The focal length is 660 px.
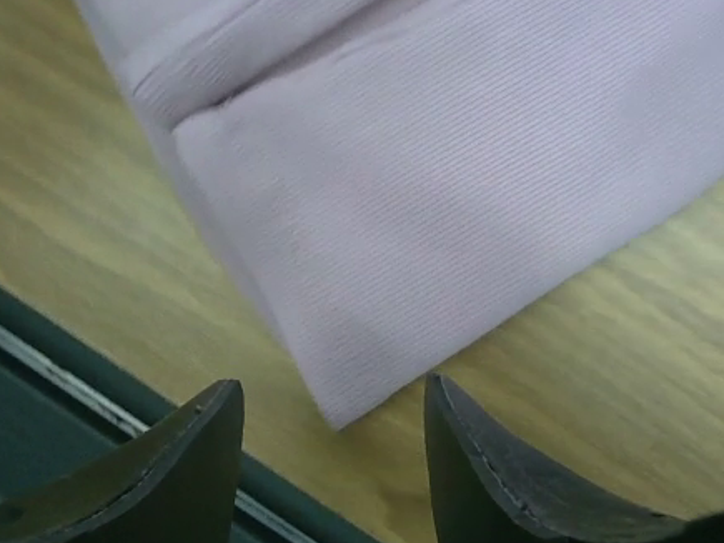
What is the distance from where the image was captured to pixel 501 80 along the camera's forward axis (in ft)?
0.604

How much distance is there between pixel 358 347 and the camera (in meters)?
0.187

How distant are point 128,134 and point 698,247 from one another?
6.62 inches

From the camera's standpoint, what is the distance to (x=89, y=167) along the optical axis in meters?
0.201

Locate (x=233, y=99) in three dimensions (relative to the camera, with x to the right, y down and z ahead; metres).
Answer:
(-0.036, -0.048, 0.186)

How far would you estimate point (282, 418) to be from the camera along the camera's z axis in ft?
0.667

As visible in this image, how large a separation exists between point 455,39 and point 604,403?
11.2 centimetres

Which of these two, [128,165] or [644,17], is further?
[128,165]

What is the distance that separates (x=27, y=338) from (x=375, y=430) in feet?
0.386

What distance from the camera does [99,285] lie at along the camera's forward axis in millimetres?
205

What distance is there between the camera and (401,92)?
0.187 metres

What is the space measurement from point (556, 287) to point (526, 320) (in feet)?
0.042

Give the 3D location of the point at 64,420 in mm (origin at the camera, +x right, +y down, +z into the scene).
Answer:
(-99, 49, 213)

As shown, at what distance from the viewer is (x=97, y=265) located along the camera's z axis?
8.05 inches

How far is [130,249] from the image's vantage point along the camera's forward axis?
20.3 centimetres

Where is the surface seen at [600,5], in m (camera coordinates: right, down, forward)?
(0.063, -0.070, 0.178)

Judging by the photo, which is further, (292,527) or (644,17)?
(292,527)

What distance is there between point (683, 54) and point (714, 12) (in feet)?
0.040

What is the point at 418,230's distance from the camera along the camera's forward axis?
18.9 cm

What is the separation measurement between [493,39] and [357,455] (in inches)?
5.02

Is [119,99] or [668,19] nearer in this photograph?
[668,19]
